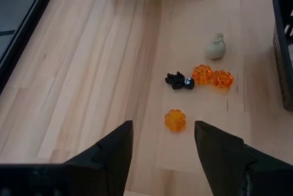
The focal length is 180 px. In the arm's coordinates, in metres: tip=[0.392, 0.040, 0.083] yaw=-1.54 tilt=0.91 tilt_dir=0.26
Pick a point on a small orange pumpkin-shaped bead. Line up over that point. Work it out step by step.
Small orange pumpkin-shaped bead: at (175, 120)
Where the gripper would land: (185, 158)
Error right in the image ≈ -0.005 m
Error up in the image ≈ 0.036 m
Image right, in the arm's axes = (cos(yaw), sin(yaw)) = (cos(-1.54), sin(-1.54)) = (0.031, -1.000)
Image up, in the arm's axes = (-sin(yaw), cos(yaw)) = (1.000, 0.031)
Move = error right * image right + error up * image up = -0.005 * (0.031, -1.000) + 0.036 * (1.000, 0.031) = (0.036, 0.006) m
Target = tip + move = (0.392, 0.040) + (0.036, 0.006) = (0.428, 0.046) m
Length of the move = sqrt(0.036^2 + 0.006^2) = 0.036 m
Lined up already (within 0.02 m)? 0.036 >= 0.02, so no
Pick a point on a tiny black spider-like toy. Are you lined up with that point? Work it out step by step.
Tiny black spider-like toy: at (179, 82)
Where the gripper would land: (185, 158)
Error right in the image ≈ 0.004 m
Error up in the image ≈ 0.083 m
Image right, in the arm's axes = (cos(yaw), sin(yaw)) = (cos(-1.54), sin(-1.54)) = (0.031, -1.000)
Image up, in the arm's axes = (-sin(yaw), cos(yaw)) = (1.000, 0.031)
Move = error right * image right + error up * image up = 0.004 * (0.031, -1.000) + 0.083 * (1.000, 0.031) = (0.083, -0.001) m
Target = tip + move = (0.392, 0.040) + (0.083, -0.001) = (0.475, 0.039) m
Length of the move = sqrt(0.083^2 + (-0.001)^2) = 0.083 m
Lined up (within 0.02 m)? 0.083 >= 0.02, so no
